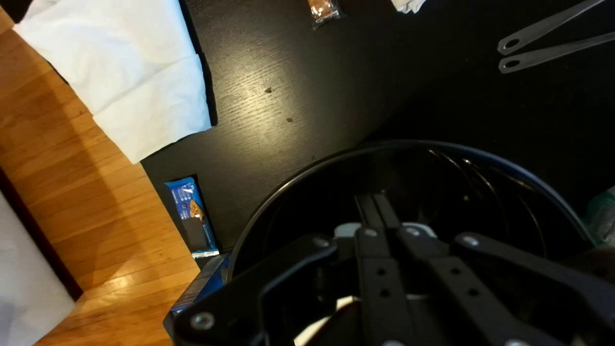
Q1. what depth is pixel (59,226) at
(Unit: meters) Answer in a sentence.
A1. That's 1.607 m.

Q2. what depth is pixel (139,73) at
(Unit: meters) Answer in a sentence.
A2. That's 0.495 m.

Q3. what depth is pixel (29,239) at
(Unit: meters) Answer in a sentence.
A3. That's 1.526 m.

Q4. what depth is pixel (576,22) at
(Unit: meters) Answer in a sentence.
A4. That's 0.425 m.

